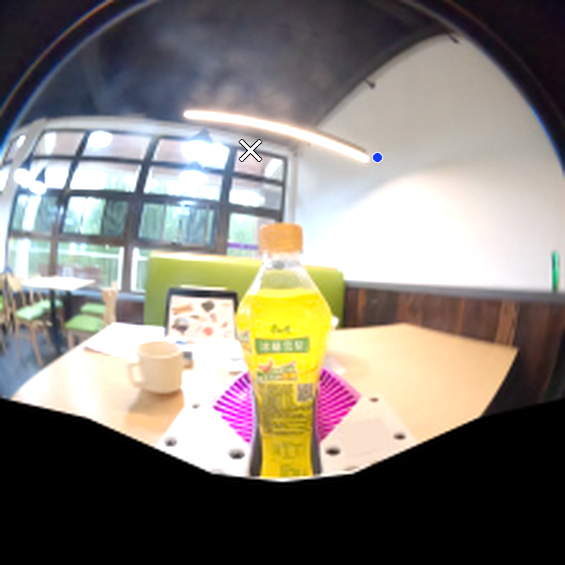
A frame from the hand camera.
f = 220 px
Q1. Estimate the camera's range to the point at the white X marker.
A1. In camera coordinates, the point at the white X marker has a depth of 304.3 cm.

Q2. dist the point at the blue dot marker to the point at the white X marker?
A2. The 3D distance between the point at the blue dot marker and the point at the white X marker comes to 222.9 cm.

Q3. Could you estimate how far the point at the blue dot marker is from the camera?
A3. By my estimate, the point at the blue dot marker is 157.7 cm from the camera.

